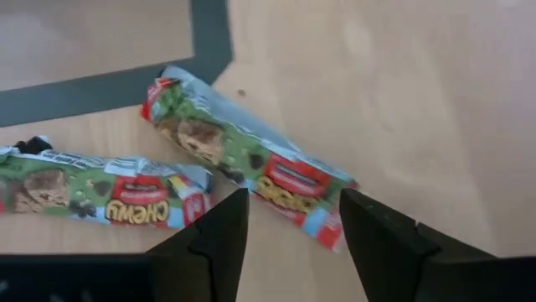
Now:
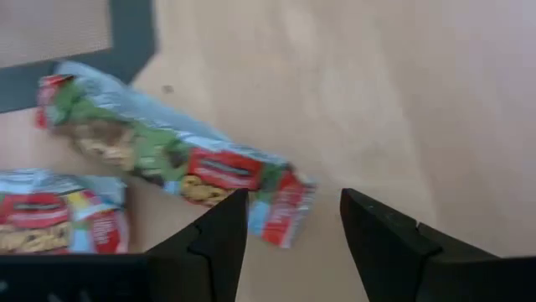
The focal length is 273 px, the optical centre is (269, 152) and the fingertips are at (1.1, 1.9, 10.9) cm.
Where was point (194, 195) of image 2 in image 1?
[266, 194]
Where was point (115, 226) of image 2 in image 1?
[202, 206]
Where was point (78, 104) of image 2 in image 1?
[181, 104]
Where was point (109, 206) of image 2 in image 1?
[198, 190]
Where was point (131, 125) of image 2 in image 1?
[223, 128]
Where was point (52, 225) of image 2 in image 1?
[152, 203]
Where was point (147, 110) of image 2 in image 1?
[233, 115]
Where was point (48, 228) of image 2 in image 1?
[149, 205]
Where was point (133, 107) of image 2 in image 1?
[221, 110]
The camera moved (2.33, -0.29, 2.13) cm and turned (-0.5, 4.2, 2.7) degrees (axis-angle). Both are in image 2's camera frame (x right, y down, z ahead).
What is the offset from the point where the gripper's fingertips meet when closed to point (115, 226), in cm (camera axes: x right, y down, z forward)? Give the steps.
Same point in image 1: (202, 206)
Lens distortion: small
Without the rotation = (202, 206) rotated by (0.5, -4.2, -2.7) degrees = (183, 208)
Shift in x = 183 - 115 = 68 px
Pixels from centre = 183 - 269 = -86 px
Depth = (focal length * move right - pixels from centre * move ahead) / shift = (273 * 2.33 - (-86) * 2.13) / 68 = (636.09 - (-183.18)) / 68 = 819.27 / 68 = 12.0 cm
Right of the camera = (x - centre x) * depth / focal length = (115 - 269) * 12.0 / 273 = -6.8 cm
Down from the camera = (y - centre y) * depth / focal length = (226 - 152) * 12.0 / 273 = 3.3 cm
Offset = (right, down, depth) - fingertips = (-6.8, 3.3, 12.0) - (1.1, 1.9, 10.9) = (-7.9, 1.4, 1.1) cm
Would closing now pinch that exact spot? no
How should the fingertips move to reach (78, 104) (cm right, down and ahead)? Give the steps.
Same point in image 1: (181, 104)
Lens distortion: small
Without the rotation = (181, 104) rotated by (0.5, -4.2, -2.7) degrees = (156, 105)
Shift in x = 156 - 78 = 78 px
Pixels from centre = 156 - 269 = -113 px
Depth = (focal length * move right - pixels from centre * move ahead) / shift = (273 * 2.33 - (-113) * 2.13) / 78 = (636.09 - (-240.69)) / 78 = 876.78 / 78 = 11.2 cm
Right of the camera = (x - centre x) * depth / focal length = (78 - 269) * 11.2 / 273 = -7.8 cm
Down from the camera = (y - centre y) * depth / focal length = (104 - 152) * 11.2 / 273 = -2.0 cm
Offset = (right, down, depth) - fingertips = (-7.8, -2.0, 11.2) - (1.1, 1.9, 10.9) = (-8.9, -3.9, 0.3) cm
Would closing now pinch that exact spot? no
